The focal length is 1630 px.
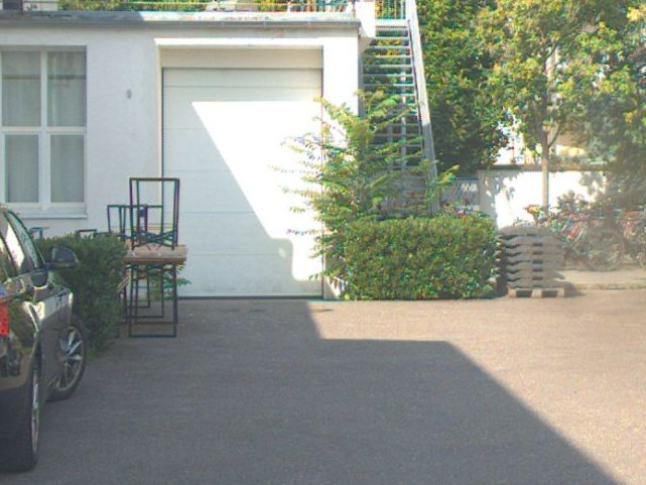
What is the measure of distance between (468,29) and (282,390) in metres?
23.9

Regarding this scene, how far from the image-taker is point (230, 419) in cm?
1104

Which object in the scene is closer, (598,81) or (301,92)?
(301,92)

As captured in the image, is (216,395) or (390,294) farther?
(390,294)

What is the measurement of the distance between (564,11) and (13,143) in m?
11.8

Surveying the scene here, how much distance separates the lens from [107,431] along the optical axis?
1057 centimetres

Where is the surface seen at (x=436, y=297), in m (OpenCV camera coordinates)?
(1.59, 0.73, 22.56)

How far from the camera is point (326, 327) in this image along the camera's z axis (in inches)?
725

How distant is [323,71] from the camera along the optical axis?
2500 centimetres

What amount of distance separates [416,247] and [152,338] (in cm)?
635

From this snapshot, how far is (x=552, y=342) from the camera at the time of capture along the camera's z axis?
16.6 metres

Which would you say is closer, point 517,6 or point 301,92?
point 301,92

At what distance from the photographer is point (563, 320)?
19643 mm

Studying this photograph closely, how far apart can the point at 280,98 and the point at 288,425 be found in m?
14.6

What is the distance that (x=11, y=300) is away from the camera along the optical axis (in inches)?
337

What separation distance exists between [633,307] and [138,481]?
13.9 meters

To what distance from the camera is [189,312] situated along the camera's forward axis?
67.8 ft

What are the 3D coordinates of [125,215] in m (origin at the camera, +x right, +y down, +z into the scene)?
(-2.48, -0.33, 20.78)

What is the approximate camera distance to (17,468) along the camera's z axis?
894 centimetres

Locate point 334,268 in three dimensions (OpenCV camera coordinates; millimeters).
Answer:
(169, 375, 24416)

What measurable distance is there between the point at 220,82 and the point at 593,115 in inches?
448

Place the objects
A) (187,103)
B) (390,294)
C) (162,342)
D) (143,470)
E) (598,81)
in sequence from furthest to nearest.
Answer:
(598,81) > (187,103) > (390,294) > (162,342) > (143,470)

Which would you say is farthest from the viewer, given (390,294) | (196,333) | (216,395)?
(390,294)
